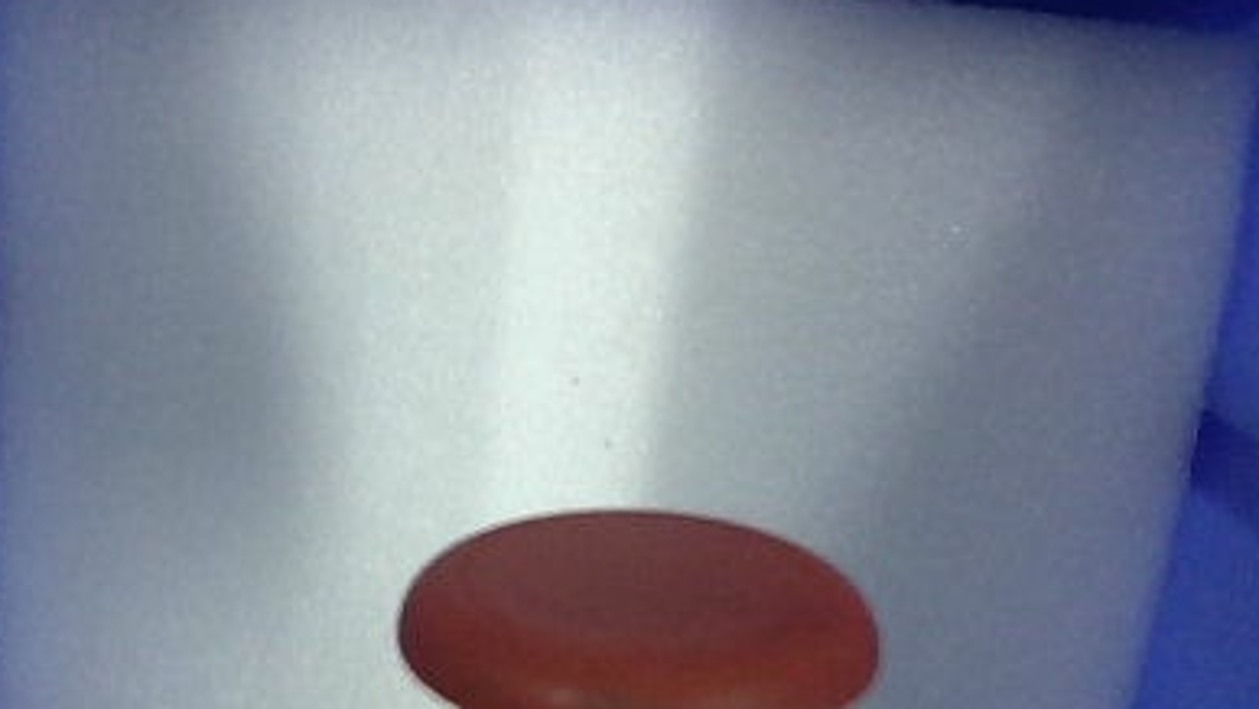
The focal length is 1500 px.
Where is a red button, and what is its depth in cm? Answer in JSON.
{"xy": [622, 642], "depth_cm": 12.1}
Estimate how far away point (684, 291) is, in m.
0.213
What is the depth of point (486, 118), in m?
0.208
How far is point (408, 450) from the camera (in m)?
0.221
